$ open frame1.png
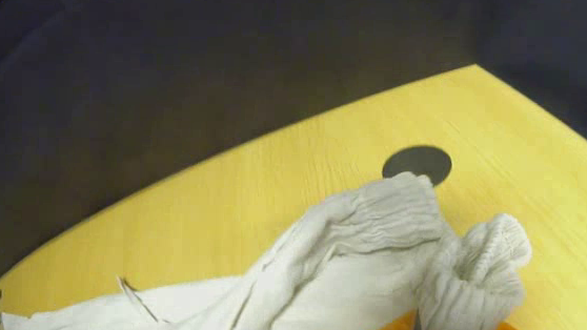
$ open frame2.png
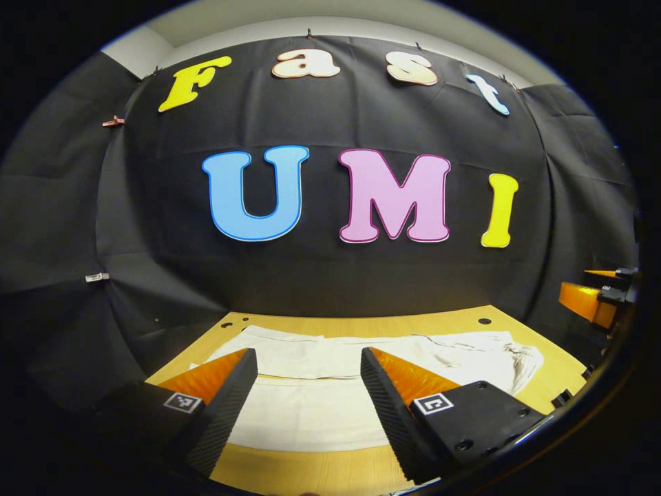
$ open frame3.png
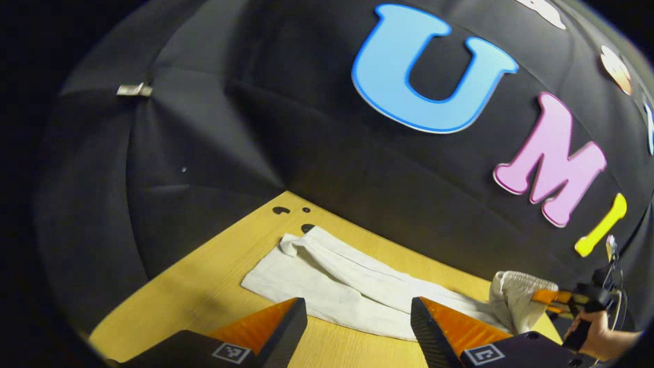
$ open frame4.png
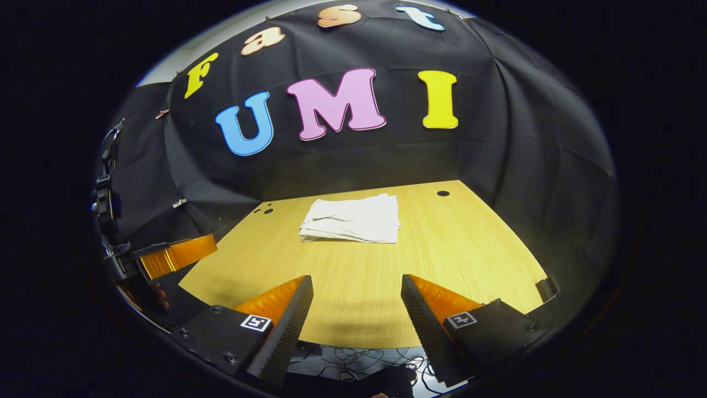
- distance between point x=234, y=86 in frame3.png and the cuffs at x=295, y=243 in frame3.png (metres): 0.46
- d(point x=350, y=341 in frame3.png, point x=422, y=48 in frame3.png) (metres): 0.61
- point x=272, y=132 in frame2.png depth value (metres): 0.55
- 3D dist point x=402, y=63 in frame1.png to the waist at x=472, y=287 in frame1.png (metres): 0.28
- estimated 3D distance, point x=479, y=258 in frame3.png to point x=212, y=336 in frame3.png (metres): 0.70
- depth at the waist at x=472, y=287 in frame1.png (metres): 0.12
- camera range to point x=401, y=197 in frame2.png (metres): 0.59
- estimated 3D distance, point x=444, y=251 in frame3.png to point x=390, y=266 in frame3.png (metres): 0.20
